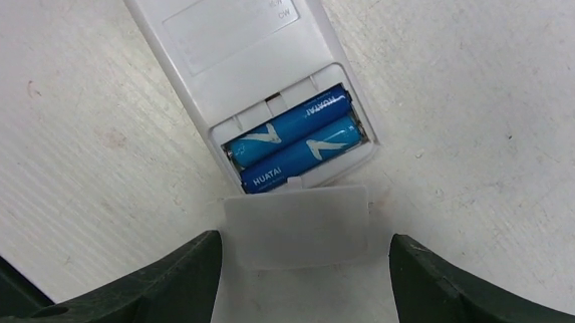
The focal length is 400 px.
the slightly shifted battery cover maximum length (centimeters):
5.2
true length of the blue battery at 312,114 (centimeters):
4.4
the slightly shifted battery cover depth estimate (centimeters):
14.3
